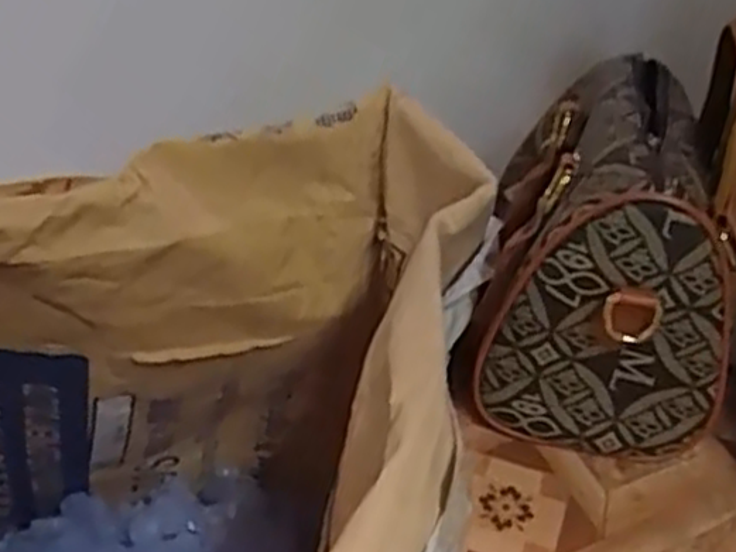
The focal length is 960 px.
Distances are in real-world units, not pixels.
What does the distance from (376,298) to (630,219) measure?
32.9 centimetres

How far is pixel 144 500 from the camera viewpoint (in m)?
0.915

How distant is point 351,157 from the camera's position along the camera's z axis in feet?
2.249

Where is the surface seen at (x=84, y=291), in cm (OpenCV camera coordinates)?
(-18.4, 1.0, 63.7)

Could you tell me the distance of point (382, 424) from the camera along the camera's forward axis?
1.590ft

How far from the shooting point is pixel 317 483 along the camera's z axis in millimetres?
933

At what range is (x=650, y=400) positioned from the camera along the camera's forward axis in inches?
19.27

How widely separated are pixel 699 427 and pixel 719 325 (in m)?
0.068

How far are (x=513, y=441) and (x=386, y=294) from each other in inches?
10.08

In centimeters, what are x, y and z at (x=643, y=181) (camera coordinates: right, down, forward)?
(13.0, -4.5, 44.4)

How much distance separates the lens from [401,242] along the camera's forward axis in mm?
689

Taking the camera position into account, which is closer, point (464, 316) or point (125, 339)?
point (464, 316)

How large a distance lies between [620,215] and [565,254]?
0.111ft

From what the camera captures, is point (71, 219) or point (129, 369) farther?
point (129, 369)

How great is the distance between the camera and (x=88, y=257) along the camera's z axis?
2.041 ft

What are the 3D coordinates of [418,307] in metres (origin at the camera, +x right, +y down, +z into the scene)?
(0.025, 0.015, 0.462)

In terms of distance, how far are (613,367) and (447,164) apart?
18.5 cm

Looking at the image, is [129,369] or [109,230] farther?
[129,369]

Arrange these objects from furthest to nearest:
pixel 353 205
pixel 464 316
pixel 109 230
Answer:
pixel 353 205 → pixel 109 230 → pixel 464 316

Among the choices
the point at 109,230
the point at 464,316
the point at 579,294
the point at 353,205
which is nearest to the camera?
the point at 579,294

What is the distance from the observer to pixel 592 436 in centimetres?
50.3

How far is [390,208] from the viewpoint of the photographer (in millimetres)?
685

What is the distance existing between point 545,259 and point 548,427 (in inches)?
3.80
